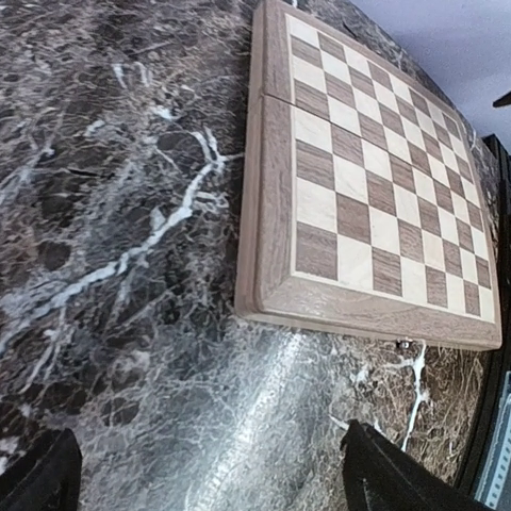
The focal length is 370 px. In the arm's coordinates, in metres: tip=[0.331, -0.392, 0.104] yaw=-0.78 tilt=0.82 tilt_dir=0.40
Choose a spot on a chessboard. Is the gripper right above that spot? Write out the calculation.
Chessboard: pixel (365, 240)
Where the gripper would land: (145, 418)
Offset right in the picture ≈ 0.134 m
Offset up in the picture ≈ 0.102 m
Picture right, in the arm's axes = (cos(yaw), sin(yaw)) = (cos(-0.78), sin(-0.78)) = (0.711, -0.703)
Picture up, in the arm's axes = (-sin(yaw), cos(yaw)) = (0.703, 0.711)
Move = offset right * picture right + offset up * picture up = 0.134 * (0.711, -0.703) + 0.102 * (0.703, 0.711) = (0.167, -0.022) m
Goal = tip + move = (0.331, -0.392) + (0.167, -0.022) = (0.498, -0.414) m
Distance to move = sqrt(0.167^2 + (-0.022)^2) = 0.168 m
Lined up (within 0.02 m)? 0.168 >= 0.02, so no
